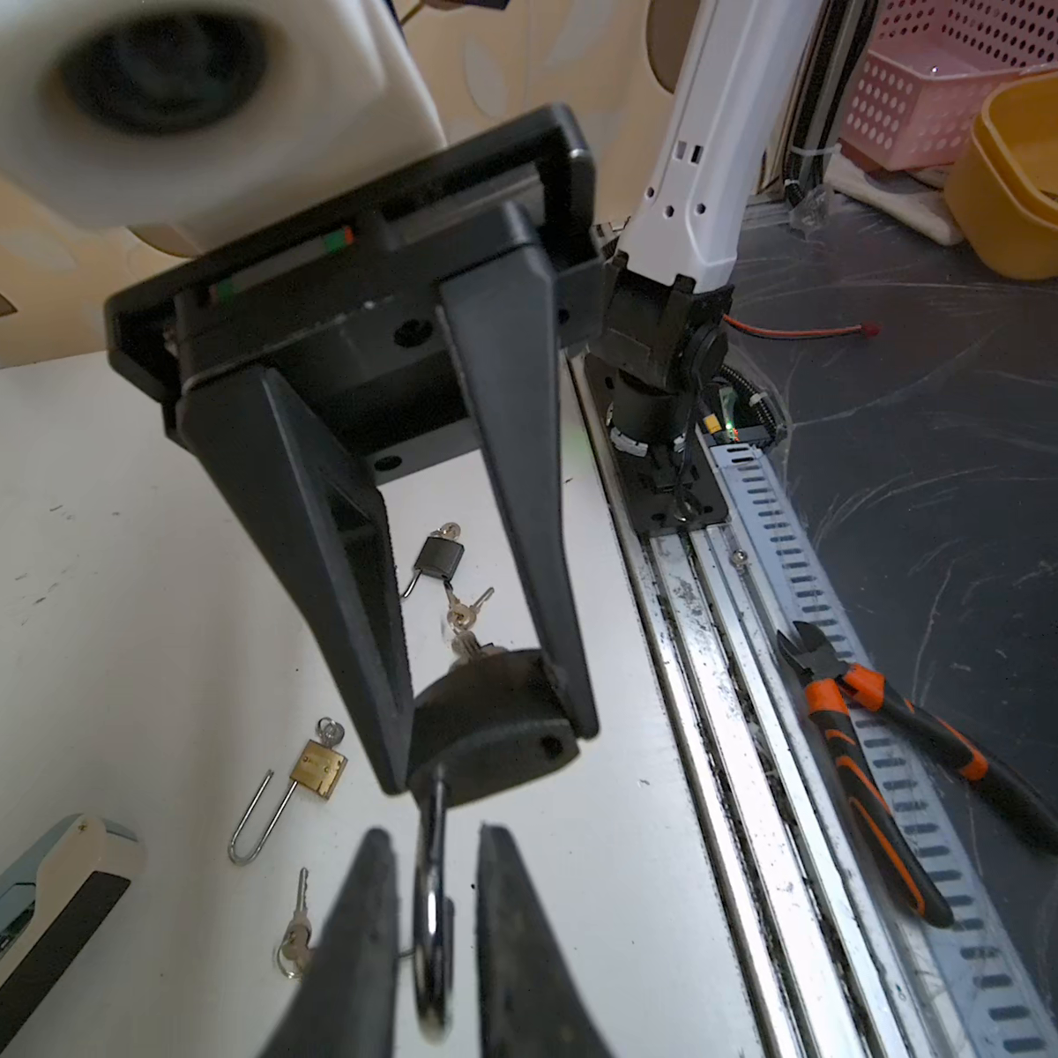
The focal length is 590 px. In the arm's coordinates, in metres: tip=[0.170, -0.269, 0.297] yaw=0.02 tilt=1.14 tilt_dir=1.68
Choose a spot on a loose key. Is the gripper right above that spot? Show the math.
Loose key: pixel (296, 918)
Spot straight below the gripper: (436, 869)
Offset right in the image ≈ -0.133 m
Offset up in the image ≈ 0.028 m, ignoring height (the point only appears below the landing spot because of the viewpoint)
Image right, in the arm's axes = (cos(yaw), sin(yaw)) = (cos(0.02), sin(0.02)) = (1.000, 0.020)
Image up, in the arm's axes = (-sin(yaw), cos(yaw)) = (-0.020, 1.000)
Move = offset right * image right + offset up * image up = -0.133 * (1.000, 0.020) + 0.028 * (-0.020, 1.000) = (-0.134, 0.025) m
Target = tip + move = (0.170, -0.269) + (-0.134, 0.025) = (0.036, -0.244) m
Length of the move = sqrt((-0.134)^2 + 0.025^2) = 0.136 m
Lined up (within 0.02 m)? 0.136 >= 0.02, so no
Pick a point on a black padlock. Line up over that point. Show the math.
Black padlock: pixel (492, 722)
Spot straight below the gripper: (436, 869)
Offset right in the image ≈ 0.010 m
Offset up in the image ≈ 0.022 m
Image right, in the arm's axes = (cos(yaw), sin(yaw)) = (cos(0.02), sin(0.02)) = (1.000, 0.020)
Image up, in the arm's axes = (-sin(yaw), cos(yaw)) = (-0.020, 1.000)
Move = offset right * image right + offset up * image up = 0.010 * (1.000, 0.020) + 0.022 * (-0.020, 1.000) = (0.010, 0.022) m
Target = tip + move = (0.170, -0.269) + (0.010, 0.022) = (0.180, -0.247) m
Length of the move = sqrt(0.010^2 + 0.022^2) = 0.024 m
Lined up to begin with (within 0.02 m)? 0.024 >= 0.02, so no
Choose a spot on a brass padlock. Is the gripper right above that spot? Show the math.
Brass padlock: pixel (318, 766)
Spot straight below the gripper: (436, 869)
Offset right in the image ≈ -0.126 m
Offset up in the image ≈ 0.106 m
Image right, in the arm's axes = (cos(yaw), sin(yaw)) = (cos(0.02), sin(0.02)) = (1.000, 0.020)
Image up, in the arm's axes = (-sin(yaw), cos(yaw)) = (-0.020, 1.000)
Move = offset right * image right + offset up * image up = -0.126 * (1.000, 0.020) + 0.106 * (-0.020, 1.000) = (-0.128, 0.103) m
Target = tip + move = (0.170, -0.269) + (-0.128, 0.103) = (0.042, -0.166) m
Length of the move = sqrt((-0.128)^2 + 0.103^2) = 0.164 m
Lined up (within 0.02 m)? 0.164 >= 0.02, so no
